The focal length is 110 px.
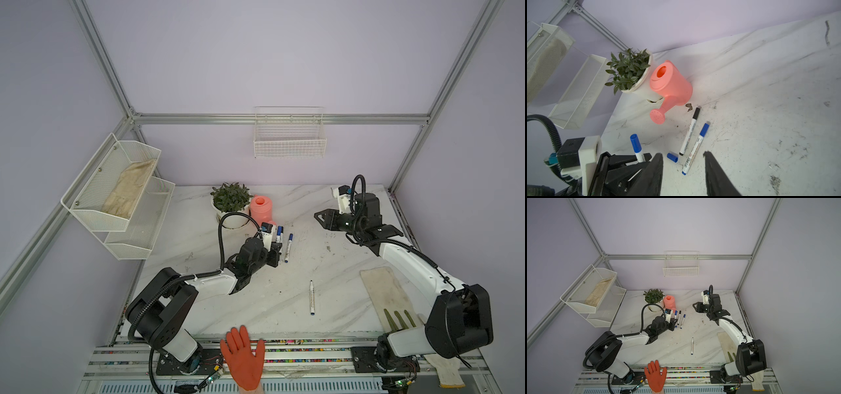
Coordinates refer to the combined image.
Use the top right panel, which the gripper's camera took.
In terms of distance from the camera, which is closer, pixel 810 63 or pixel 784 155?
pixel 784 155

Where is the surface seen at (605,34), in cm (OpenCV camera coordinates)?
(-44.6, -32.9, 63.7)

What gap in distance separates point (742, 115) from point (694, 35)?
0.349 metres

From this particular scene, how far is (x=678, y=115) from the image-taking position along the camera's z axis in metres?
0.387

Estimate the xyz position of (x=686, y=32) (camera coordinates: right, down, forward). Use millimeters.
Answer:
(17, -244, 459)

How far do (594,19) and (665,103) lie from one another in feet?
2.108

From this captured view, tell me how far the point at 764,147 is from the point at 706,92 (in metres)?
0.196

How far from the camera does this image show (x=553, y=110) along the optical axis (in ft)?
1.629

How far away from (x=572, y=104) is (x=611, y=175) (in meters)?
0.534

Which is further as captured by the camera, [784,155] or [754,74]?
[754,74]

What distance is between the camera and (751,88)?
0.291 metres

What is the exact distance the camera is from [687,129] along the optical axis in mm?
345

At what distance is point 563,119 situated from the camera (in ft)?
1.686

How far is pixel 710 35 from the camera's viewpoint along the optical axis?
1.406 ft

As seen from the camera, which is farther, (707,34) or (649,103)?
(649,103)

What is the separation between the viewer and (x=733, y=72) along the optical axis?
33.6cm

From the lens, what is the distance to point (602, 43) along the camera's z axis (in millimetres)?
640
